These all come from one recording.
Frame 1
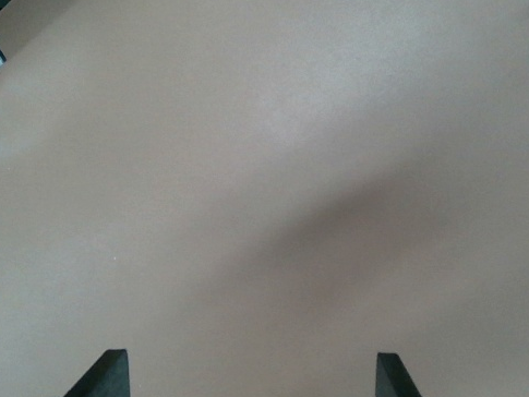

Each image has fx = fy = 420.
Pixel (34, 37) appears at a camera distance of 44.9 cm.
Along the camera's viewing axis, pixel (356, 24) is 39.2 cm out.
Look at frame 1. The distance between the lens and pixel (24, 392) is 55.4 cm.
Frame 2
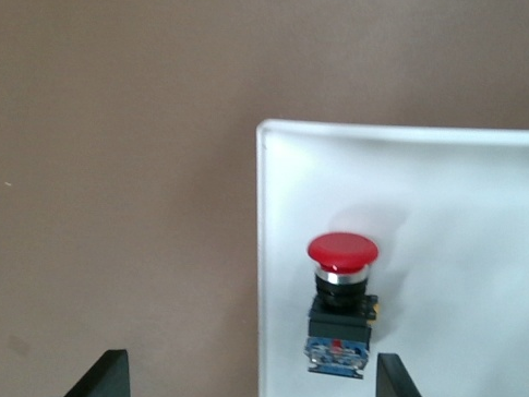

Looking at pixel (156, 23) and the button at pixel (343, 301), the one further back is pixel (156, 23).
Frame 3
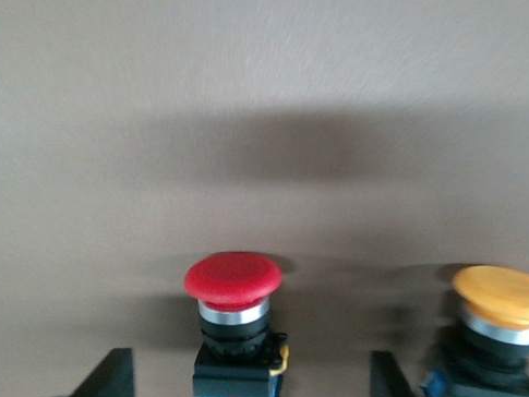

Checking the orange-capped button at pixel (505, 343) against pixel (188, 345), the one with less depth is the orange-capped button at pixel (505, 343).
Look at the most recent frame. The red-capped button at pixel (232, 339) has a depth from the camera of 16.7 cm.
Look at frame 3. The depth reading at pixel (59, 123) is 18.7 cm.
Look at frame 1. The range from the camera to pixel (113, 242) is 48.4 cm.
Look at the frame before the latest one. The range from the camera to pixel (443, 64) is 34.3 cm.
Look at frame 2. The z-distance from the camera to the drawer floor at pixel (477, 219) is 22.5 cm.
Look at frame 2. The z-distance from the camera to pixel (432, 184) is 22.7 cm.
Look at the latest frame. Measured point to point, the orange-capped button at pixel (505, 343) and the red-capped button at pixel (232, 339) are 10.4 cm apart.
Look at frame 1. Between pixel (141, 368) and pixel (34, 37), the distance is 38.9 cm.
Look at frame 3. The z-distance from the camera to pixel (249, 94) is 17.3 cm.
